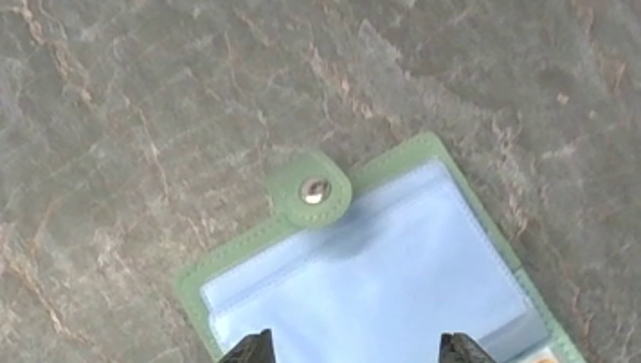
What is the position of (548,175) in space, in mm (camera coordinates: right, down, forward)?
(79, -2, 267)

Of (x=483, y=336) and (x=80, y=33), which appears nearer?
(x=483, y=336)

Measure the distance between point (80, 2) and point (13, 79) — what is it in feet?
0.126

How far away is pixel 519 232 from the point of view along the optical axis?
26.2 centimetres

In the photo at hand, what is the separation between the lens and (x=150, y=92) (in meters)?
0.293

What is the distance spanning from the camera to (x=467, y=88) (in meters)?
0.280

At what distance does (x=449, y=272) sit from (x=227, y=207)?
0.081 m

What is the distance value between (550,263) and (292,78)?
113mm

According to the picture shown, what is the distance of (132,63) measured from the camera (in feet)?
0.976

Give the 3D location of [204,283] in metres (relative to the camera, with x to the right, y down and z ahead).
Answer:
(-0.039, 0.035, 0.265)

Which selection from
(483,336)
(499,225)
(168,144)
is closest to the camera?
(483,336)

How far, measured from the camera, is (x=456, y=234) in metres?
0.254

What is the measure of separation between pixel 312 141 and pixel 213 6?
6.6 centimetres

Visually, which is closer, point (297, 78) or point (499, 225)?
point (499, 225)

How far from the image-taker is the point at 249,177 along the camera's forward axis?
0.914 feet

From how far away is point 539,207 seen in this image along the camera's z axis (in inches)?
10.40

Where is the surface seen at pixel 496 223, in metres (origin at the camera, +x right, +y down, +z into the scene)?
(0.060, 0.015, 0.260)

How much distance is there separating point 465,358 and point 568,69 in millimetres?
183

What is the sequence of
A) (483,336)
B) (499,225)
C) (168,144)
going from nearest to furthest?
1. (483,336)
2. (499,225)
3. (168,144)

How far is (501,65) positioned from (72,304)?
0.173 m

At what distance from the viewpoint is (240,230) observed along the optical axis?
27.2 cm

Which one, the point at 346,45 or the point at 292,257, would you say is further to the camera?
the point at 346,45

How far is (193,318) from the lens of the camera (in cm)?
26.2
